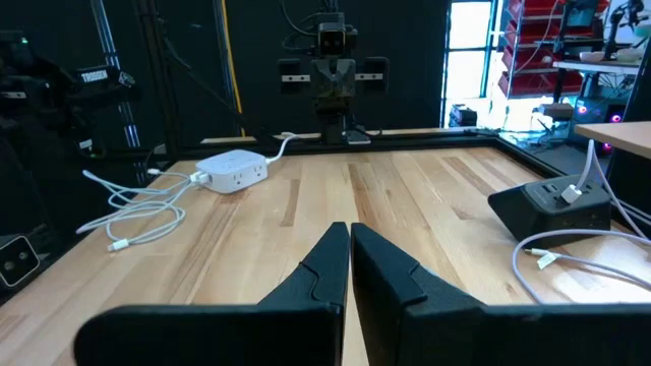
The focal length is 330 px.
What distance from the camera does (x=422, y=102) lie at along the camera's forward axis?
1581mm

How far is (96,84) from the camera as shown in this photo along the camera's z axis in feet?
2.420

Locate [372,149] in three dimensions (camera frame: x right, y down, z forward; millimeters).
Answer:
(108, -70, 737)

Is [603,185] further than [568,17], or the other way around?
[568,17]

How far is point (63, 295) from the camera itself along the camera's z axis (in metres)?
0.349

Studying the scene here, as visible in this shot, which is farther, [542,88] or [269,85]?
[542,88]

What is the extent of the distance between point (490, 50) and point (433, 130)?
3267 millimetres

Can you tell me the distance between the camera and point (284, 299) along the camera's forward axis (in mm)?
60

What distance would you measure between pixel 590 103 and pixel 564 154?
51.6cm

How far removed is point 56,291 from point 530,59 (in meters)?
4.208

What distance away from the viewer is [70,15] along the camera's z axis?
1460 millimetres

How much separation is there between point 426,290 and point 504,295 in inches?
11.98

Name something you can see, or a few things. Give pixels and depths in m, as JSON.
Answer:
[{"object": "hub", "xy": [554, 208], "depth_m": 0.360}]

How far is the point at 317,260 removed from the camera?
0.251 ft

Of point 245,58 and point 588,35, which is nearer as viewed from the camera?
point 245,58

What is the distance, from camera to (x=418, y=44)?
4.928 feet

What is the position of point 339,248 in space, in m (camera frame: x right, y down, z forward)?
(0.004, 0.017, 0.084)

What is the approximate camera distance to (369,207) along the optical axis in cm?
48.4
